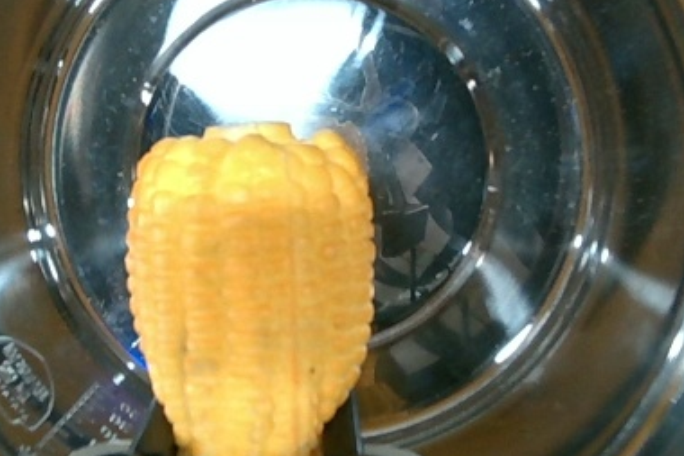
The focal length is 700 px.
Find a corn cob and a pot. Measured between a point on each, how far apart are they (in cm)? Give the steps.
Corn cob: at (249, 305), depth ≈ 12.2 cm
Pot: at (589, 179), depth ≈ 22.3 cm
Gap in the image plane ≈ 10.3 cm
Depth gap = 22.3 - 12.2 = 10.1 cm
Total distance = √(gap in the image plane² + depth gap²) = √(10.3² + 10.1²) = 14.4 cm
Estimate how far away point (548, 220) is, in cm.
23.4
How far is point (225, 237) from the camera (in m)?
0.12
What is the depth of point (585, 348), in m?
0.21
